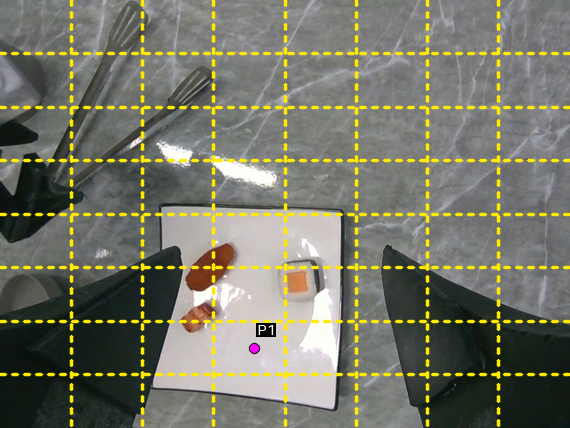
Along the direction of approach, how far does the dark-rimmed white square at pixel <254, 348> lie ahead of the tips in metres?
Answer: 0.054
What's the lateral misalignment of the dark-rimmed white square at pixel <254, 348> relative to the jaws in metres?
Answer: 0.038 left
